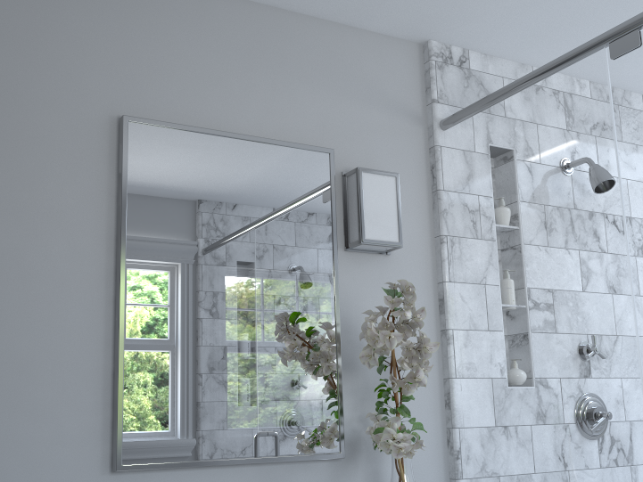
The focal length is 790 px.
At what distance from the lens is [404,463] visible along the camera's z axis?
2270 millimetres

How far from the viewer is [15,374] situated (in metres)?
1.98

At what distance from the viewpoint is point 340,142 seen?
2.63m

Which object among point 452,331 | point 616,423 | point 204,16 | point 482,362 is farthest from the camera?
point 482,362

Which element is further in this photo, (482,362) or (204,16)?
(482,362)

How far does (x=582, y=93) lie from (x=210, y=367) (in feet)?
17.0

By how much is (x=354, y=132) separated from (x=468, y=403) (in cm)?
327

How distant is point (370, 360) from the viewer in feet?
7.42

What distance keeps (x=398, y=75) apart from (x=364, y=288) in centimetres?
80

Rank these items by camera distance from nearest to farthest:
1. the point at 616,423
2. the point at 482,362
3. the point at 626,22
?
1. the point at 626,22
2. the point at 616,423
3. the point at 482,362

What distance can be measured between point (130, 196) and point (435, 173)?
110cm

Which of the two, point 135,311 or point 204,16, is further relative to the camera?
point 204,16

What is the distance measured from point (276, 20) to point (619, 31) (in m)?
1.06

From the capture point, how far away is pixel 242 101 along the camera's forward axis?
247 centimetres

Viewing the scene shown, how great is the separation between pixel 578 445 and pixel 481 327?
3.75ft

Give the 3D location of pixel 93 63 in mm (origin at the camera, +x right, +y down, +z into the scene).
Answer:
(-649, -504, 2255)

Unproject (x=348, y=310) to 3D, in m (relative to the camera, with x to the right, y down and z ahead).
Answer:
(0.08, 0.22, 2.51)

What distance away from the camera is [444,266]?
2693 millimetres

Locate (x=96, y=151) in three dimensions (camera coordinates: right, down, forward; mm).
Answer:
(-627, -251, 2206)

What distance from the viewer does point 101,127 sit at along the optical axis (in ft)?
7.31

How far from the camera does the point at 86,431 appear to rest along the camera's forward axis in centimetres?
203

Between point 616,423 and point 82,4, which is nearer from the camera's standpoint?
point 82,4

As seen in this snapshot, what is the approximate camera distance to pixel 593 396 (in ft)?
16.4
